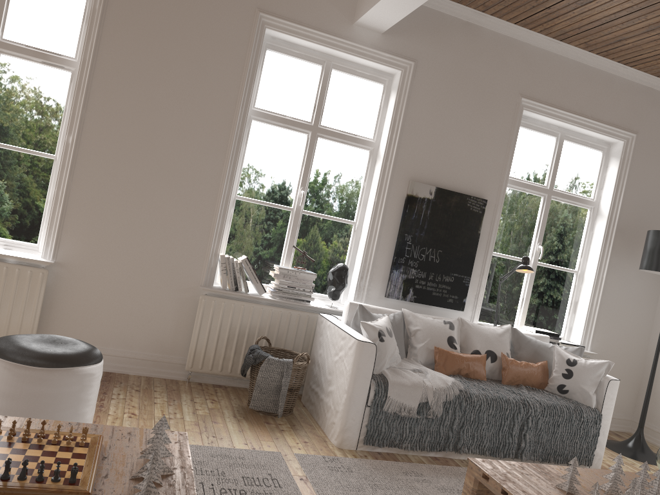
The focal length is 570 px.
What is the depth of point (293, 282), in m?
4.221
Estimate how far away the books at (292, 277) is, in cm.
422.1
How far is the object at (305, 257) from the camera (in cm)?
419.1
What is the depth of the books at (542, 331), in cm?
487.7
